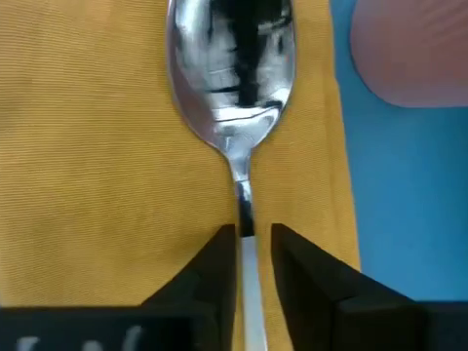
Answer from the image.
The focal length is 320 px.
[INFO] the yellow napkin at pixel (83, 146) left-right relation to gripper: left
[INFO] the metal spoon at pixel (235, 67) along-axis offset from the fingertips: 1.1 cm
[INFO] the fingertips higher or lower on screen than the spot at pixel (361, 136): lower
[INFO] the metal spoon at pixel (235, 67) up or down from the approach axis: up
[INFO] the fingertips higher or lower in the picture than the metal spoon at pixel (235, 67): lower
